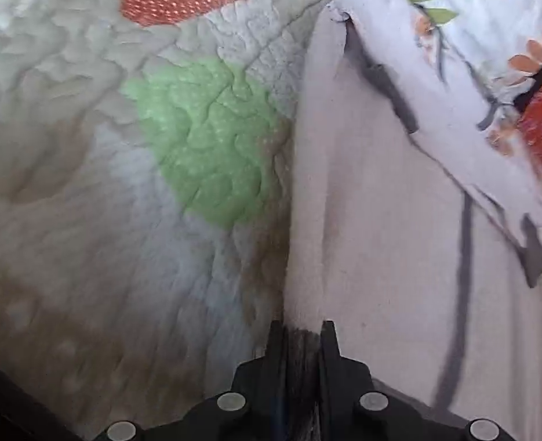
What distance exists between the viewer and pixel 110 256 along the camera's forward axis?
13.6 centimetres

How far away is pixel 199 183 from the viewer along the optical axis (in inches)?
6.65

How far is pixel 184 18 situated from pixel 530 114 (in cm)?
69.3

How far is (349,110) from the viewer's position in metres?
0.247

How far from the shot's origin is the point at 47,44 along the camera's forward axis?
0.141m

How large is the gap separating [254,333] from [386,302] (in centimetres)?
9.0

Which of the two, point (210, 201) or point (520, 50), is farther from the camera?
point (520, 50)

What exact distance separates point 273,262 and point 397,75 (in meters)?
0.215

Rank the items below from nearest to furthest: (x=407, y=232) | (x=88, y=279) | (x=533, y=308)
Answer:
(x=88, y=279) < (x=407, y=232) < (x=533, y=308)

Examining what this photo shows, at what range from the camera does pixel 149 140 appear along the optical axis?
161 mm

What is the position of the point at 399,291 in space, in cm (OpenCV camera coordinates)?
(8.2, 4.5, 21.4)

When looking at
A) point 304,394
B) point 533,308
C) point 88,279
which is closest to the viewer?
point 304,394

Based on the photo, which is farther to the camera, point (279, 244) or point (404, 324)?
point (404, 324)

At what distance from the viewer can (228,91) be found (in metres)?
0.197

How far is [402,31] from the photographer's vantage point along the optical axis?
1.103ft

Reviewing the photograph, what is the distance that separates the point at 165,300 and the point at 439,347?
18.7 cm

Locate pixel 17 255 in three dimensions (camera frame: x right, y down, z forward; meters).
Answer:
(-0.099, 0.012, 0.113)

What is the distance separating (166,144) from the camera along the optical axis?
165 mm

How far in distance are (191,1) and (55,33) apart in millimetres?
98

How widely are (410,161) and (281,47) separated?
0.439ft

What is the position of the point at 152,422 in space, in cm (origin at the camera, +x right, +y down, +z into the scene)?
(-4.9, 8.0, 12.1)

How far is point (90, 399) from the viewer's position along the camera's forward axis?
4.38 inches

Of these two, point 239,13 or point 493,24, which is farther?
point 493,24
